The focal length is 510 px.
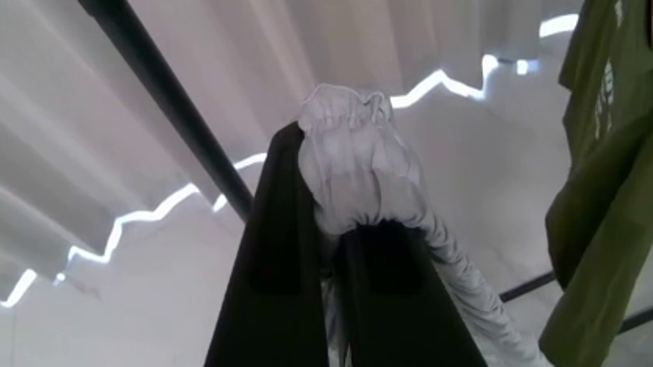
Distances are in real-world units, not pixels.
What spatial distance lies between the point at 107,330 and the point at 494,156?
3.721ft

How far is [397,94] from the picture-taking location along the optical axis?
149.8cm

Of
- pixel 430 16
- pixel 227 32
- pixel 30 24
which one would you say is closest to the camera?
pixel 30 24

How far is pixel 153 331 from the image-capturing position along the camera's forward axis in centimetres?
131.7

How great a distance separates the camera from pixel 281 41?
1209 mm

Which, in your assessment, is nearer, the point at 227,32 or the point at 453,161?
the point at 227,32

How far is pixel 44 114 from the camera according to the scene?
1104 mm

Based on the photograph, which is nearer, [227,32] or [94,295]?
[227,32]

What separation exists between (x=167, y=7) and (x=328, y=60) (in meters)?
0.446

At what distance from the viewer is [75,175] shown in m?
1.298

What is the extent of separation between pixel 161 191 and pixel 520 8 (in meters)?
1.122

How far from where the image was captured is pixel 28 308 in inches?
55.89

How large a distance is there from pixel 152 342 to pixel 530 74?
1.272m

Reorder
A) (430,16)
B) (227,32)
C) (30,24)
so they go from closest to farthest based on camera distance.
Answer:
(30,24) → (227,32) → (430,16)

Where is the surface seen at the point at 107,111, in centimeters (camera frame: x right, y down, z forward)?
(-52.9, -17.3, 116.5)

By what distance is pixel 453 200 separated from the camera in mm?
1342

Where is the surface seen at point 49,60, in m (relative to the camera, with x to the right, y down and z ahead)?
(-0.586, -0.260, 0.998)

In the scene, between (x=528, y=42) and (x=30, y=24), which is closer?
(x=30, y=24)

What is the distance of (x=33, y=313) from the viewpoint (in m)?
1.412

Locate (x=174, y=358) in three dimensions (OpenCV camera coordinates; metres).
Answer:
(-0.385, 0.440, 1.268)

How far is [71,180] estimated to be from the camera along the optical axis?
4.293ft

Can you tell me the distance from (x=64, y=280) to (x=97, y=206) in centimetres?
24.6

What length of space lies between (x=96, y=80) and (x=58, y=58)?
99mm
